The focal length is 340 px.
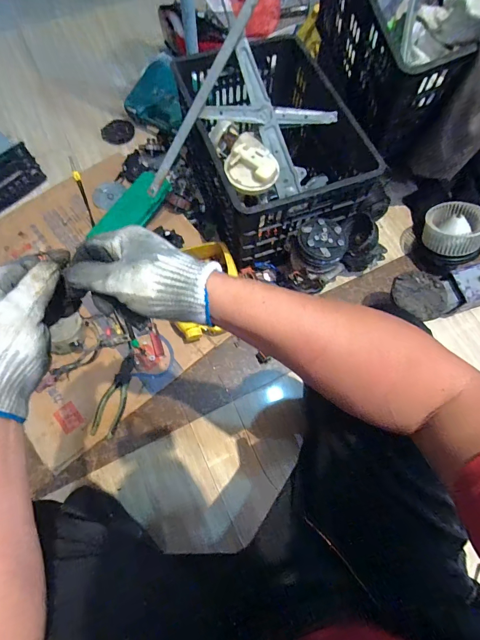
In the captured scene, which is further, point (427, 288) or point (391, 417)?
point (427, 288)

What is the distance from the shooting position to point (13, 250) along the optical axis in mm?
951

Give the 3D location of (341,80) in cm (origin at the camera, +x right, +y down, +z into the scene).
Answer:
(27.4, -64.5, 90.6)

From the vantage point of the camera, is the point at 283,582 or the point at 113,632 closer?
the point at 113,632

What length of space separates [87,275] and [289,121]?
26.90 inches

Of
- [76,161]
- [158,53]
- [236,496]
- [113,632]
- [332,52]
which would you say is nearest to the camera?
[113,632]

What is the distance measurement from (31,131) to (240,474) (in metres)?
1.26

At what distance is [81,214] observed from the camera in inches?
38.62

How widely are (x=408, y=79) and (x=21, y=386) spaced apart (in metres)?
0.81

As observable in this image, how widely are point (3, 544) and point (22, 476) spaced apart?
4.6 centimetres

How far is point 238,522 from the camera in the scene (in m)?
0.73

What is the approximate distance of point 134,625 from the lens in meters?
0.34

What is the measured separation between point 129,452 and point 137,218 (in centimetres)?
60.7

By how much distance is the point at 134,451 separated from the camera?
2.536 ft

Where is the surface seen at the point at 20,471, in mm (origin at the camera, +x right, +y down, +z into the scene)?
(-176, 122, 270)

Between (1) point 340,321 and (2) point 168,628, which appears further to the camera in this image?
(2) point 168,628

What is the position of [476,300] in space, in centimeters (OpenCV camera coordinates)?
(60.6, -5.0, 86.2)

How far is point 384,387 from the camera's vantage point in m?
0.27

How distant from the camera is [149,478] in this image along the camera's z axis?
0.75 metres

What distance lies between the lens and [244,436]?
2.597 ft

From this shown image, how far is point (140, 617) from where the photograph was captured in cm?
34.8

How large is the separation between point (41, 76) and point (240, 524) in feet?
5.21

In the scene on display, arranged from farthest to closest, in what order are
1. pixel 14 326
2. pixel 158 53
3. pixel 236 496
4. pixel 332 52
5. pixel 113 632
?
pixel 158 53
pixel 332 52
pixel 236 496
pixel 113 632
pixel 14 326
